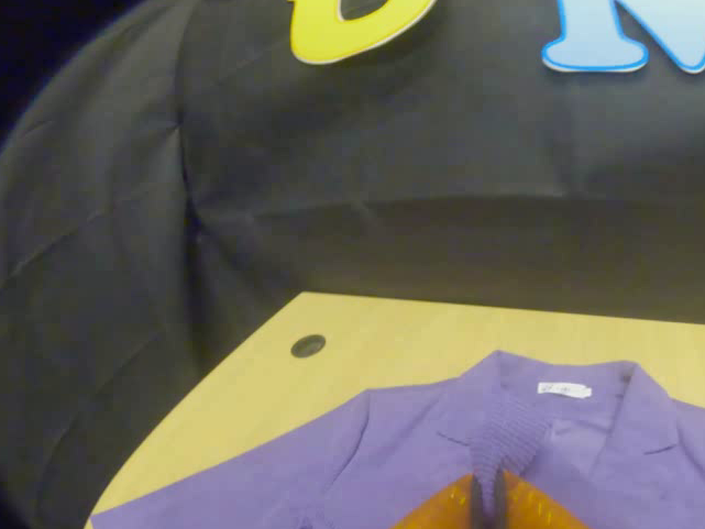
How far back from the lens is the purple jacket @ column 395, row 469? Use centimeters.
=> 25.6
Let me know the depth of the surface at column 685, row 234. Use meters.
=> 0.262
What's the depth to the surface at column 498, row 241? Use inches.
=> 16.5
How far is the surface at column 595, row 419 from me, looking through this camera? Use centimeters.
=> 22.9
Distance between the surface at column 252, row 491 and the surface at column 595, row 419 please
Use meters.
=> 0.337
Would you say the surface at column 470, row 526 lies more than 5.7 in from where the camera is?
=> No.
